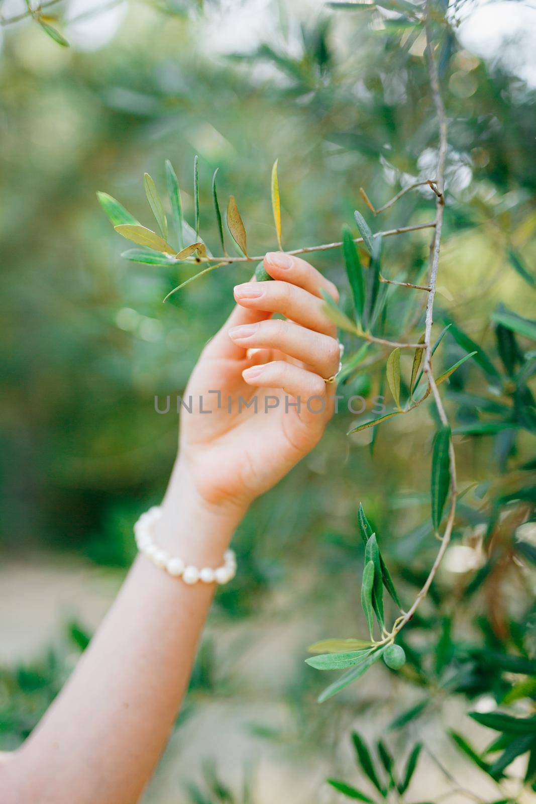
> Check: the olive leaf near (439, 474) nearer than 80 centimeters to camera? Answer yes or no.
Yes.
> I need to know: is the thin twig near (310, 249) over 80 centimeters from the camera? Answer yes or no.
No.
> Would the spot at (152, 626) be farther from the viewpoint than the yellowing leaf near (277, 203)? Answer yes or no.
Yes.
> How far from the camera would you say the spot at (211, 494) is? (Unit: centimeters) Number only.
53.8
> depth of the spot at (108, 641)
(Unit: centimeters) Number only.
54.9
